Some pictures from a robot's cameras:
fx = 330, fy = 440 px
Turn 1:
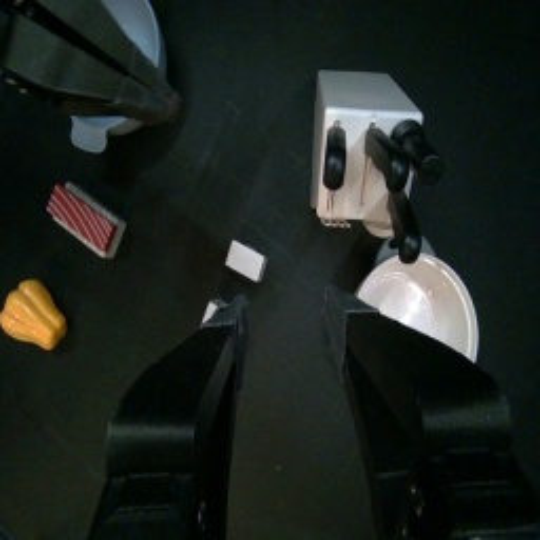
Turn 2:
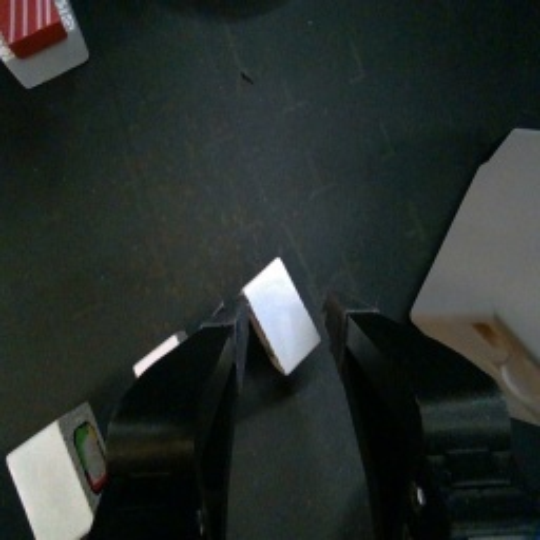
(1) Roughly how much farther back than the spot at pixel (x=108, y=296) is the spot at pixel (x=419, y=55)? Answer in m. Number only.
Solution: 0.039
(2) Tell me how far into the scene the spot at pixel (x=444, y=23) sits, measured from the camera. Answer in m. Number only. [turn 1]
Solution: 0.348
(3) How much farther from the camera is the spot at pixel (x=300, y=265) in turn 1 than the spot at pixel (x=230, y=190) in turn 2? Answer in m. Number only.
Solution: 0.168
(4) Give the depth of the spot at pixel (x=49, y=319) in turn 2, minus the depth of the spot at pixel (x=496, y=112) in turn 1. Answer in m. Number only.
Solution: -0.172
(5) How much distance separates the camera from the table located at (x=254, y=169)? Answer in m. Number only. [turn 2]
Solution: 0.193
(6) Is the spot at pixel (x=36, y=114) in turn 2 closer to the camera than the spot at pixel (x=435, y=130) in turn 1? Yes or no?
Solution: Yes
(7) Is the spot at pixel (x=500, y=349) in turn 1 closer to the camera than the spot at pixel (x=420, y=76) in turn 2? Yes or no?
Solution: No
